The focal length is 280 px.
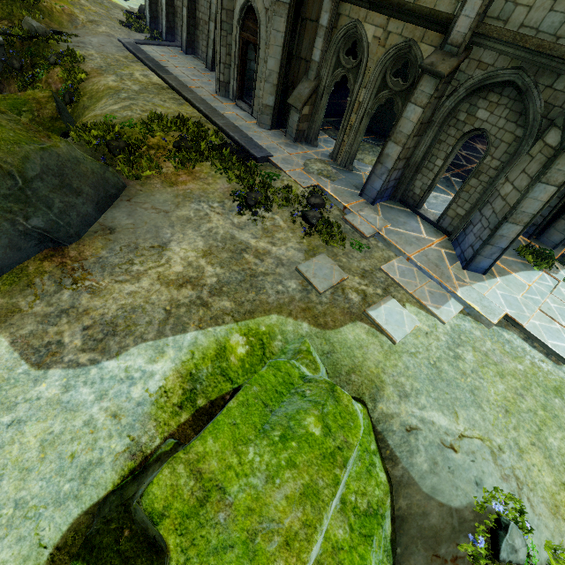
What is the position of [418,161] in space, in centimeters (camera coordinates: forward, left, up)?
(925, -447, 397)

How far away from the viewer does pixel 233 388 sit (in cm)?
557

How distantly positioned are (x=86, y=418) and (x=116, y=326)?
68.0 inches

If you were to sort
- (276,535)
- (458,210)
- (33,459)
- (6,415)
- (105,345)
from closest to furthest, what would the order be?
1. (276,535)
2. (33,459)
3. (6,415)
4. (105,345)
5. (458,210)

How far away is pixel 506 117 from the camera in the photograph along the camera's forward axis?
7.37m

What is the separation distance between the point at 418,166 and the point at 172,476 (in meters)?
10.5

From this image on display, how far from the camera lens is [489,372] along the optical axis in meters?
6.40

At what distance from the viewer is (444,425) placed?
17.9ft

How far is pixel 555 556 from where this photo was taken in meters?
4.89

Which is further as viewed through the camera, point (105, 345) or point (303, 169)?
point (303, 169)

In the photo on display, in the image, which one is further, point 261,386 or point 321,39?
point 321,39

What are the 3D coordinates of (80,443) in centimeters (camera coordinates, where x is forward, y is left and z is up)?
(432, 308, -246)

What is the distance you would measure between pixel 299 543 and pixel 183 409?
2934 mm

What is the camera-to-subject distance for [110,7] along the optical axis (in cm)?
2181

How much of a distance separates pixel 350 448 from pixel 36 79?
20.8 m

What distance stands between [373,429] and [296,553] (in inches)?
124

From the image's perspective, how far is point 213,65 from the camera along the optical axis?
16.9 metres

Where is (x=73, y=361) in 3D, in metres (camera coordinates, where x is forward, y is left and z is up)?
(5.07, 3.75, -1.42)

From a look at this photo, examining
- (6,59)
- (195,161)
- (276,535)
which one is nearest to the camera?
(276,535)

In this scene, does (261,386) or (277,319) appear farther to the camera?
(277,319)

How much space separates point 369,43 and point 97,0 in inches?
977

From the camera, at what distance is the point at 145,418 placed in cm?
475

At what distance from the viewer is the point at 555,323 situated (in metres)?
7.66
